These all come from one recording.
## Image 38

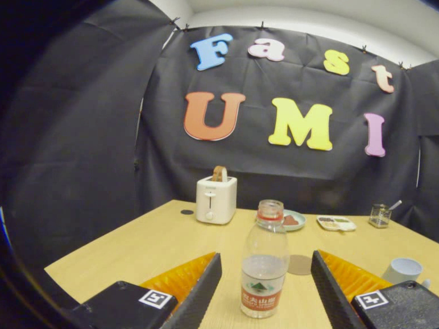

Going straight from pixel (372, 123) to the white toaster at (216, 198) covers 38.3 inches.
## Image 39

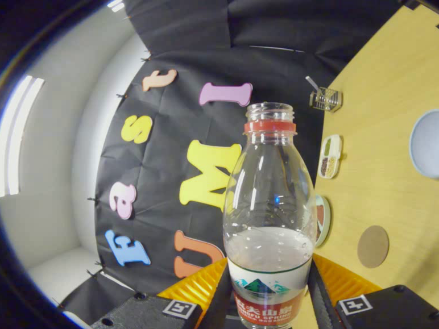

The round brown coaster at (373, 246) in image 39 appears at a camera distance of 8.6 inches.
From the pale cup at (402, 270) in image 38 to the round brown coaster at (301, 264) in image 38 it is 9.3 inches.
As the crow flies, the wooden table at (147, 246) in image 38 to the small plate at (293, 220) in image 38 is 20.6 inches.
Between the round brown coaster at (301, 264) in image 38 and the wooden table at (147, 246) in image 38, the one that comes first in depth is the round brown coaster.
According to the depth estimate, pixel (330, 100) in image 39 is 21.2 inches from the camera.
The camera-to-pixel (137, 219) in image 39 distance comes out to 38.4 inches.
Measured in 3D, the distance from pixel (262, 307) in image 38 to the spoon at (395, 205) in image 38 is 30.8 inches.
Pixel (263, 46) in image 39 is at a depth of 35.1 inches.
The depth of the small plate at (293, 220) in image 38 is 24.9 inches.
